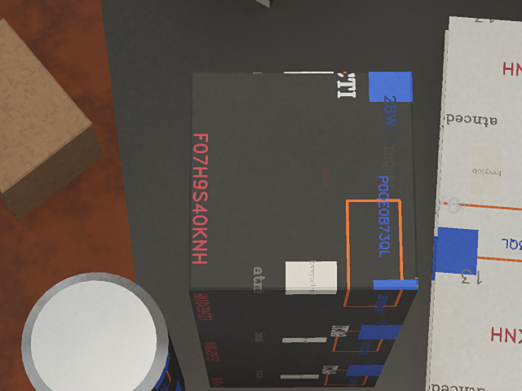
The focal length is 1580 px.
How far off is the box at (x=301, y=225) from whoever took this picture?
The camera sees the box at (x=301, y=225) at a depth of 0.499 m.
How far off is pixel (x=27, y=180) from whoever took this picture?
The camera sees pixel (x=27, y=180) at a depth of 0.678 m.
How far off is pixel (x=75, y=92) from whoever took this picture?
The camera sees pixel (x=75, y=92) at a depth of 0.732 m.
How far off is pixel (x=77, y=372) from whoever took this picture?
The camera sees pixel (x=77, y=372) at a depth of 0.562 m.
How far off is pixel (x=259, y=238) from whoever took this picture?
The camera sees pixel (x=259, y=238) at a depth of 0.498 m.
